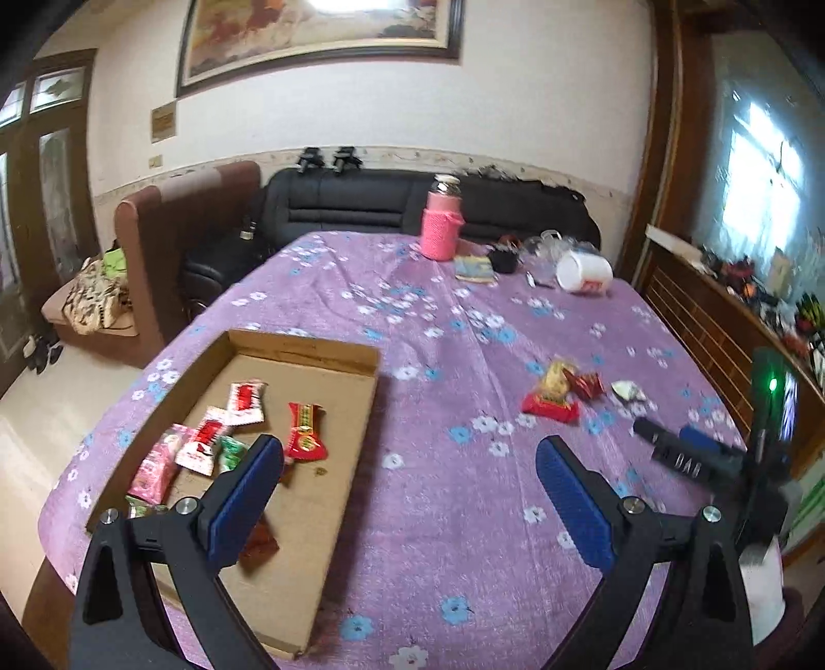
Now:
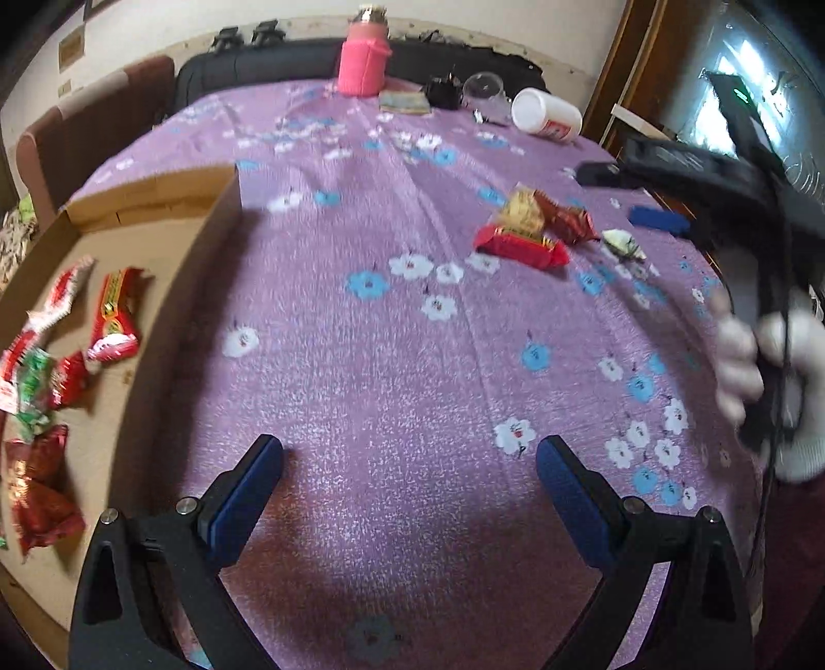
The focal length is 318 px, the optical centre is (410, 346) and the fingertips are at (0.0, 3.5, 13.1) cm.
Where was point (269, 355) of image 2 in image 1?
[409, 469]
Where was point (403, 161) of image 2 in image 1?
[478, 340]
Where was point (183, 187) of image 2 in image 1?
[339, 353]
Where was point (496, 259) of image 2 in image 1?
[534, 417]
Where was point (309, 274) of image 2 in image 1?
[427, 426]
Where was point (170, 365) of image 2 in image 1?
[354, 469]
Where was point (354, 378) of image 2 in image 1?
[454, 483]
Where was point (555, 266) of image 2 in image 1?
[570, 419]
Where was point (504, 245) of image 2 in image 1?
[540, 408]
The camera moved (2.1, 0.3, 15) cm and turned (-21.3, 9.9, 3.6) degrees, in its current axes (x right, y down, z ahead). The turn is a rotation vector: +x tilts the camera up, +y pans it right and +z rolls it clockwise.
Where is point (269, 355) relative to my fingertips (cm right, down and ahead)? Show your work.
Same point in image 1: (409, 469)
Lens distortion: too large to triangulate
Estimated depth ≈ 14.0 cm
Right of the camera ≈ -6.6 cm
Down from the camera ≈ 0.4 cm
Offset = (right, down, depth) - fingertips = (-6.6, 0.4, 14.0) - (0.0, 3.5, 13.1) = (-6.6, -3.1, 0.9) cm
Between the fingers? no
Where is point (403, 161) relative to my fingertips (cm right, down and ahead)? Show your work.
Same point in image 1: (478, 340)
Lens distortion: too large to triangulate
Estimated depth ≈ 26.1 cm
Right of the camera ≈ -0.6 cm
Down from the camera ≈ -17.4 cm
Offset = (right, down, depth) - fingertips = (-0.6, -17.4, 26.1) - (0.0, 3.5, 13.1) = (-0.6, -20.9, 13.0) cm
Between the fingers? no
